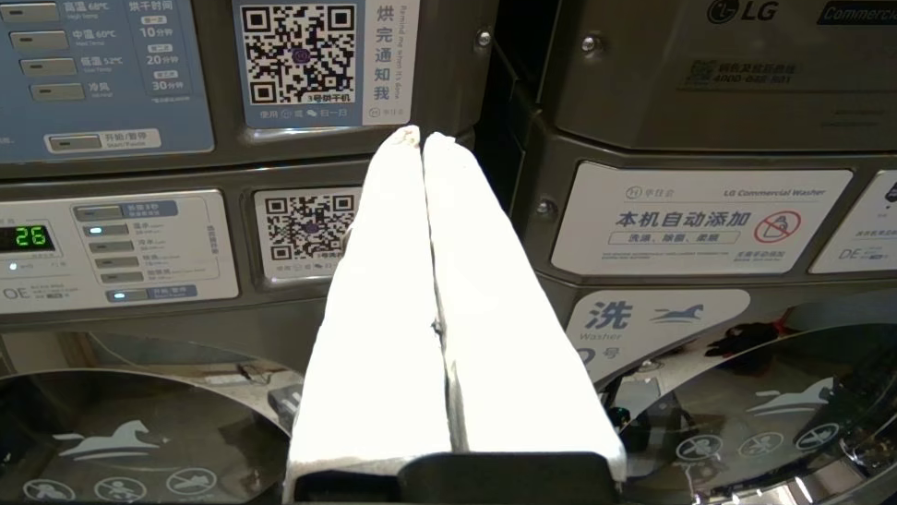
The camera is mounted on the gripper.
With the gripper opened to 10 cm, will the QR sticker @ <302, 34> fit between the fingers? Yep.
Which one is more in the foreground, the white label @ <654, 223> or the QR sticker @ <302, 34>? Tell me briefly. The QR sticker is the nearer one.
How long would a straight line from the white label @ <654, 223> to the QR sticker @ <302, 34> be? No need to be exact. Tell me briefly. The distance is about 29 cm.
